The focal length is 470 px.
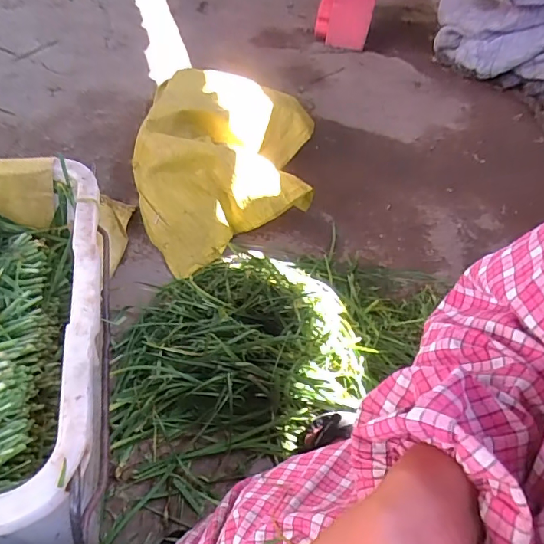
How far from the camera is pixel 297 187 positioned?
107.0 centimetres

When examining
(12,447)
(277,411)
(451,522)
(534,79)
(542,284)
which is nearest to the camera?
(451,522)

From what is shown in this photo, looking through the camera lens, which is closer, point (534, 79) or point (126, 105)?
point (126, 105)

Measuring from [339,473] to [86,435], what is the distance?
0.208m

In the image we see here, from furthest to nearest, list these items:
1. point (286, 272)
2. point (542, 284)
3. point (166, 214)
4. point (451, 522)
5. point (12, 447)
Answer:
1. point (166, 214)
2. point (286, 272)
3. point (12, 447)
4. point (542, 284)
5. point (451, 522)

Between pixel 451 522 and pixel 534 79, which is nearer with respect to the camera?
pixel 451 522

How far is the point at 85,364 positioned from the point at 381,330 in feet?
1.886

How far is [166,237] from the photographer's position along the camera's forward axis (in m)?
1.016

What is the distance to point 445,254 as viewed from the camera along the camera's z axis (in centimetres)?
113.4

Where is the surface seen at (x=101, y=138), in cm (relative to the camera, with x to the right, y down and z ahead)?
(-45.9, -35.7, 125.3)

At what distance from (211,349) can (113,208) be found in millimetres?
509

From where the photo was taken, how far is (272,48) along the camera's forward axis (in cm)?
166.2

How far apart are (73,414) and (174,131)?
2.729ft

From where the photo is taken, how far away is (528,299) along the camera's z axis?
0.868 feet

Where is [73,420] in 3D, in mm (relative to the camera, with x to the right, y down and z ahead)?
(-168, 126, 380)

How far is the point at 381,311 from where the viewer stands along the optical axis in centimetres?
91.8

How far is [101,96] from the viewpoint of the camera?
1.366 meters

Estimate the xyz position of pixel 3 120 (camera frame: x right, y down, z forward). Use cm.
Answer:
(-73.7, -41.3, 126.3)

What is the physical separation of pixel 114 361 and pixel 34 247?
0.267 metres

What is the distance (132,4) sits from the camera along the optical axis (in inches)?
72.14

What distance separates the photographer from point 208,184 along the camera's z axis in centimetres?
105.4

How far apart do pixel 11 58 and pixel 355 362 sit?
1.507 meters

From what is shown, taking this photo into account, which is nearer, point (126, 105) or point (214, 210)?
point (214, 210)
